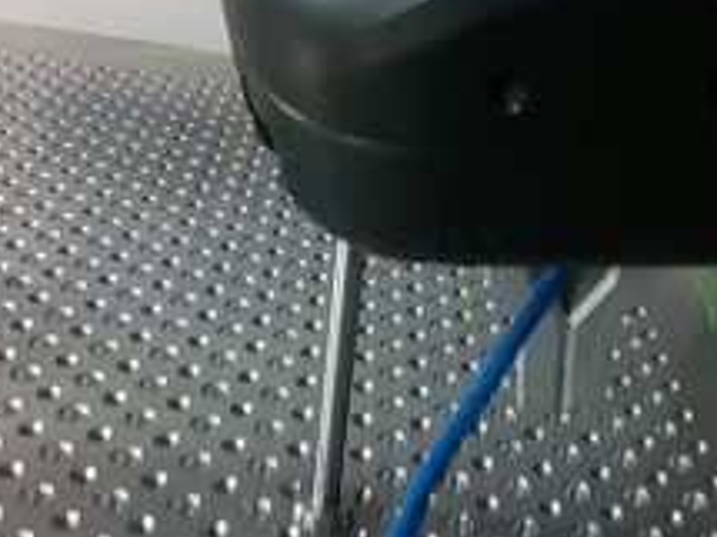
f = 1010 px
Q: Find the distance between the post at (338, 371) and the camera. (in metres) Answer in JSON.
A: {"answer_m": 0.271}
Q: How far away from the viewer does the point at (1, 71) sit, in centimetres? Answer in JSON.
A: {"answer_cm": 61.4}
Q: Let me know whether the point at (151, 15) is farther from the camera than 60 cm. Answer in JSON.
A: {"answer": true}
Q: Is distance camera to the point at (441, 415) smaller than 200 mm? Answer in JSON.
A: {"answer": false}
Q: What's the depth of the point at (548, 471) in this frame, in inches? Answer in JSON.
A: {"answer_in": 12.9}
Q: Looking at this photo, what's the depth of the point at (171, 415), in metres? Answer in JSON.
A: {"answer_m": 0.336}
